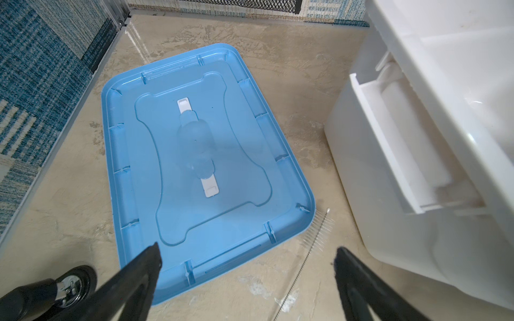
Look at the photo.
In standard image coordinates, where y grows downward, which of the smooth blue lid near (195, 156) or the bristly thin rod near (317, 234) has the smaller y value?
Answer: The smooth blue lid
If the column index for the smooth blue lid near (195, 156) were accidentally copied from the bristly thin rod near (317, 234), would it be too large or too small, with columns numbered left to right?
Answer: Too large
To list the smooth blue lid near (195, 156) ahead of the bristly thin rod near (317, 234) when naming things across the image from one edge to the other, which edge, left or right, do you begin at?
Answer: Left
